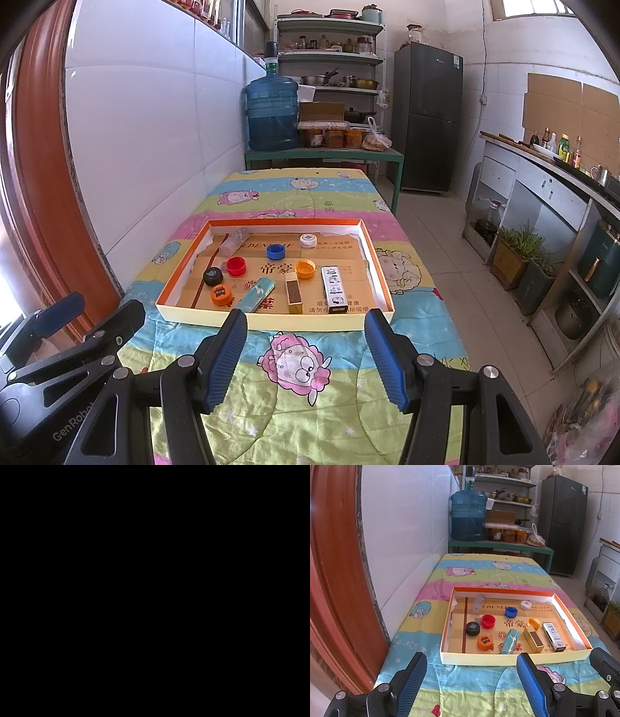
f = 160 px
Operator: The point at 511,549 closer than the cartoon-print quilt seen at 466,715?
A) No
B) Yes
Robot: A
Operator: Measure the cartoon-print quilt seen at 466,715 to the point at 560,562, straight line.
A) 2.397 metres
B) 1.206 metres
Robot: A
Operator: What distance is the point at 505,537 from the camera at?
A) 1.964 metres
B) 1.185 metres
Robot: B
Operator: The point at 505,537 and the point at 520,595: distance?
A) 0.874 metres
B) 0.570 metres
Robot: A
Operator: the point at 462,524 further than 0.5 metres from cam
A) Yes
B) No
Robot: A
